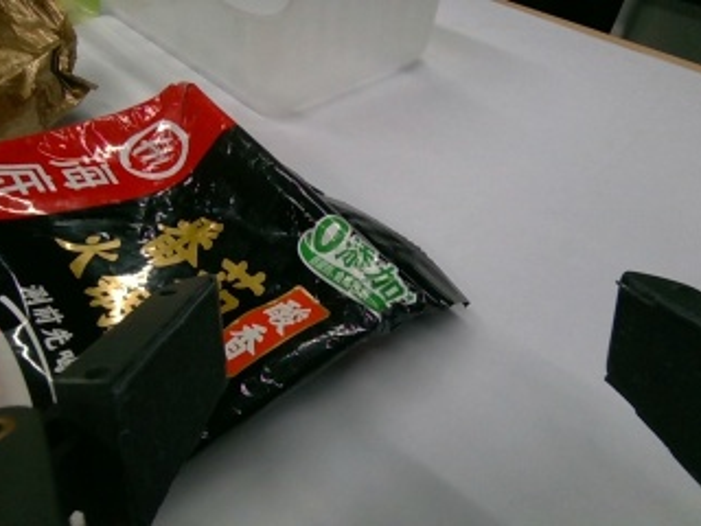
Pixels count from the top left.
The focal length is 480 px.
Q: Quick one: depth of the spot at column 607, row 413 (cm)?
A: approximately 14.6 centimetres
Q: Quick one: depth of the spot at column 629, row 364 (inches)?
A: approximately 3.3 inches
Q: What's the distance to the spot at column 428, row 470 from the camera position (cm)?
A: approximately 13.3 centimetres
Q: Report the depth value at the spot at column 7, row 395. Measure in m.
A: approximately 0.113 metres
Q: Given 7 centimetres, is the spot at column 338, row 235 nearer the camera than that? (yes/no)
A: no
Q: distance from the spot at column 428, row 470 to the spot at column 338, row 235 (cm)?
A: approximately 7.3 centimetres
